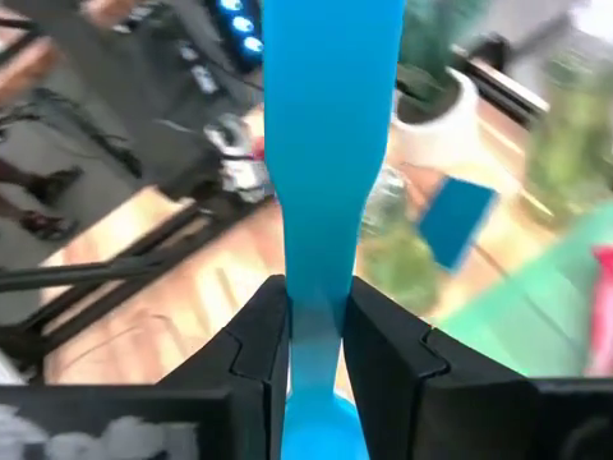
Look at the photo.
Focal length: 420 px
farther object (the spot at <56, 234> | the spot at <603, 74>):
The spot at <56, 234>
farther object (the spot at <503, 165> | the spot at <312, 139>):
The spot at <503, 165>
farther object (the spot at <101, 327> | the spot at <19, 189>):
The spot at <19, 189>
depth reading for the spot at <584, 343>:
37.8 centimetres
estimated 3D distance, the spot at <503, 165> to the spot at <19, 189>:
264.2 centimetres
